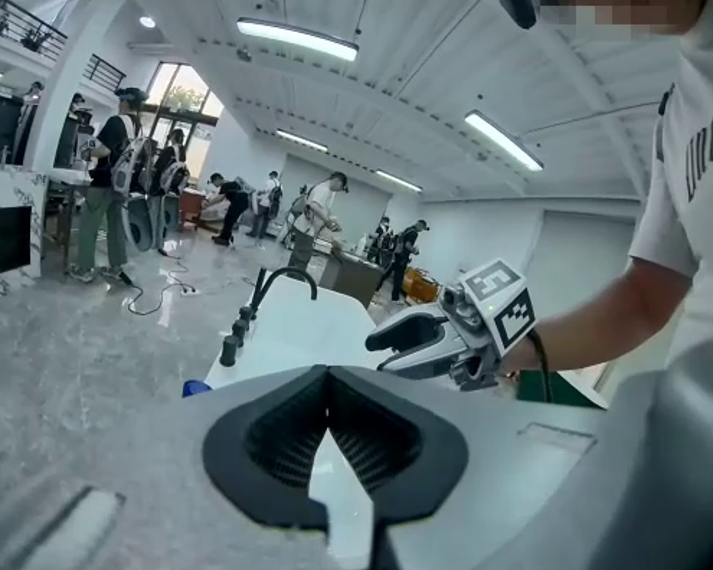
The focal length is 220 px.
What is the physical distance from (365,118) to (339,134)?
3.582 feet

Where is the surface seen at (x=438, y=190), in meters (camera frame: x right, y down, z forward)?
(1.891, -2.071, 4.567)

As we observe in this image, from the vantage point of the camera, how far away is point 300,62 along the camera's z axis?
73.64 inches

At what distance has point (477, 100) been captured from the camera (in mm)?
1793

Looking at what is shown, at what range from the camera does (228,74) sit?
7.173 ft

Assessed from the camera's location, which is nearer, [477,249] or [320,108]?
[320,108]

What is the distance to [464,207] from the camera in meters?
4.61

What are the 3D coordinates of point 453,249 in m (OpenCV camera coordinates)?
(2.156, -0.751, 4.709)

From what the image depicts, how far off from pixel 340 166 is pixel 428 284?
3.19m

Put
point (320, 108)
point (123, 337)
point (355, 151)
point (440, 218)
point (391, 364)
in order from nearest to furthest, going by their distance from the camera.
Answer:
point (391, 364)
point (123, 337)
point (320, 108)
point (355, 151)
point (440, 218)

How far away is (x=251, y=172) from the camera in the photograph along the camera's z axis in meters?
4.07

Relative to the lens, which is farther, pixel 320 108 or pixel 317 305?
pixel 320 108

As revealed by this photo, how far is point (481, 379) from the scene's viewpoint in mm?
264

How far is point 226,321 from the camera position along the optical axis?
5.270 ft

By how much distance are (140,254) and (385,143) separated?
4.40 metres

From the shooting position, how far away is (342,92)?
2.17 metres

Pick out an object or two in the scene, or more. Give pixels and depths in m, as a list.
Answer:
- bottle [193, 386]: 0.266 m

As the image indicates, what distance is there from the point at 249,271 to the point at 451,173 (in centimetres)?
422.8
